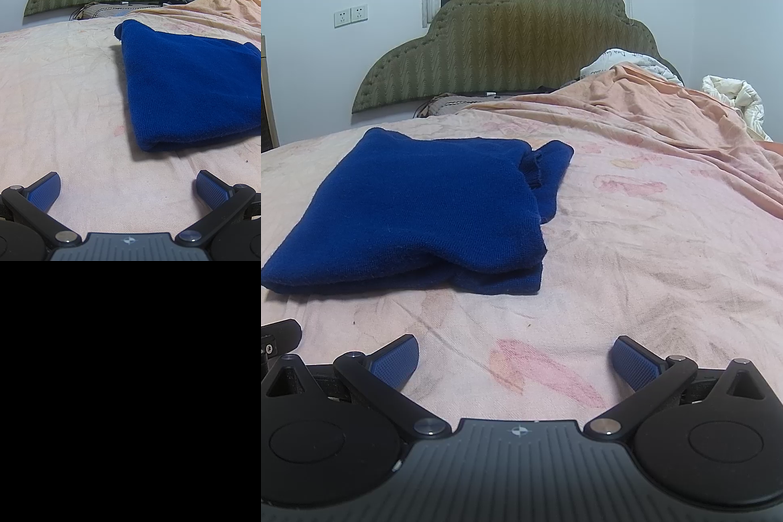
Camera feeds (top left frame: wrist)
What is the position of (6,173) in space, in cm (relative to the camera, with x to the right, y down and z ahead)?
(-10.2, 3.6, 15.0)

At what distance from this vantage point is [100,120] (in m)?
0.207

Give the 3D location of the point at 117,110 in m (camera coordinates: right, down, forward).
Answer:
(-0.013, -0.021, 0.219)

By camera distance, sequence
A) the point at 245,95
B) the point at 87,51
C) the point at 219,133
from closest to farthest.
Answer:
the point at 219,133 → the point at 245,95 → the point at 87,51

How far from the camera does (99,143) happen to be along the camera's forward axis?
18.3cm

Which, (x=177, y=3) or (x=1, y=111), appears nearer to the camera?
(x=1, y=111)

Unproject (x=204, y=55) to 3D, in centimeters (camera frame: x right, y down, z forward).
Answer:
(9.6, -9.6, 24.9)

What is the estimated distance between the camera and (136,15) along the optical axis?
2.175ft

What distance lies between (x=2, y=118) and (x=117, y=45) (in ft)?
0.883

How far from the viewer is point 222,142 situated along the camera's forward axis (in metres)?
0.181

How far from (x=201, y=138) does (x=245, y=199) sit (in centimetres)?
8.3

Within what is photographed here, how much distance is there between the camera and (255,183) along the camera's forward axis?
0.470ft

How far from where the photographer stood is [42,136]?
18.7cm

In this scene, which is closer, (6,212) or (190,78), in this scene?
(6,212)

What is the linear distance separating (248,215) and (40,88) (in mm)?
269

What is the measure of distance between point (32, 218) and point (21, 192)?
0.033 m

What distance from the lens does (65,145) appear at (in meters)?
0.180

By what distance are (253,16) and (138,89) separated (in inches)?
26.22

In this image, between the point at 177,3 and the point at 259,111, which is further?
the point at 177,3

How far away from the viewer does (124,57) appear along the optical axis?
0.246 meters

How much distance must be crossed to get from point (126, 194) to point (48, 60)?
29.4 cm

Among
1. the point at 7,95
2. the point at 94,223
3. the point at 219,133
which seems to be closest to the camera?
the point at 94,223

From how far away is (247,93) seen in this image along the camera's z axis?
0.617 ft
